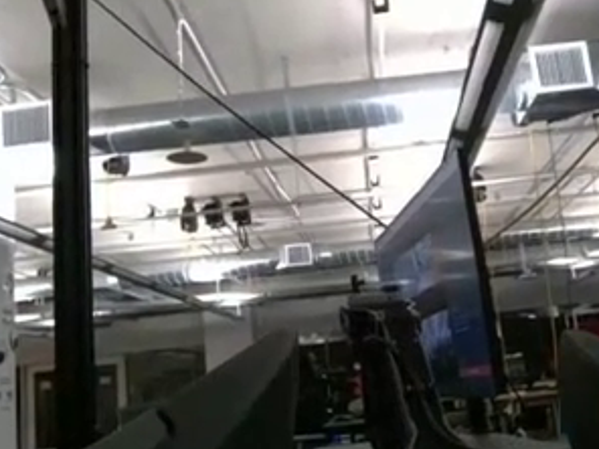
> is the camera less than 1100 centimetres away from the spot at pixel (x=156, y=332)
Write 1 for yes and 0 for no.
1
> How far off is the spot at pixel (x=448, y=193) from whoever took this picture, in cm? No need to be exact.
Maybe 119 centimetres.
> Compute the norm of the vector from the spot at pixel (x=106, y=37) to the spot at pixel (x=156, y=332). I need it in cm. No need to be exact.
Close to 253 centimetres.
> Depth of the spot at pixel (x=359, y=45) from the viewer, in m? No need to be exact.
Around 3.75 metres.
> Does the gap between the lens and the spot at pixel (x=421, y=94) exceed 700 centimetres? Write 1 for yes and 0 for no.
0
